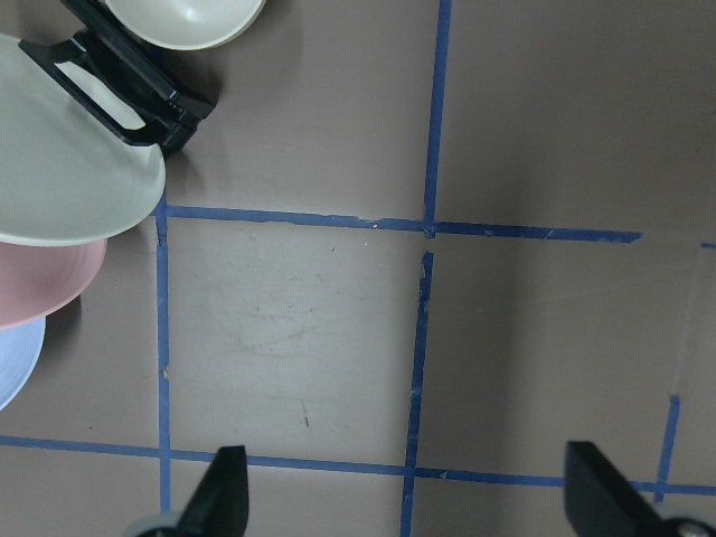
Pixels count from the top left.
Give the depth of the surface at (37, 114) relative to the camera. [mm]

399 mm.

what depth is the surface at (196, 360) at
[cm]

49.1 cm from the camera.

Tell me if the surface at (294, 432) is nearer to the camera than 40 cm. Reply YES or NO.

NO.

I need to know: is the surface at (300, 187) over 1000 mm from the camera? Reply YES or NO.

NO.

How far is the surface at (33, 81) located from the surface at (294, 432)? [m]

It comes to 0.375 m.

